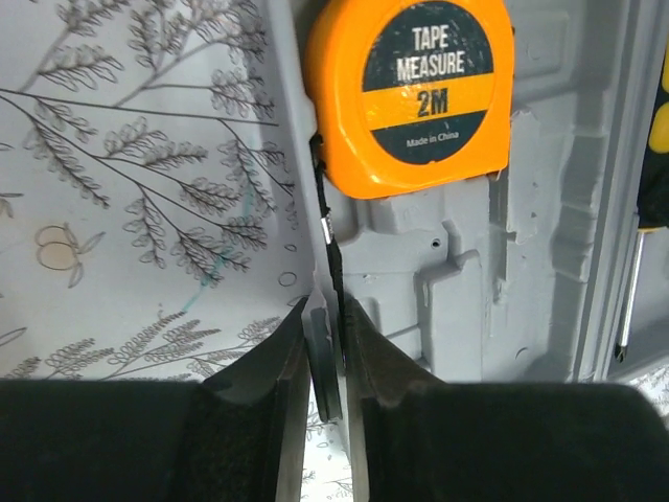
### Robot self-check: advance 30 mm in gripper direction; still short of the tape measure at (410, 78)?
No

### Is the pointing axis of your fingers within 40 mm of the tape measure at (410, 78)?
No

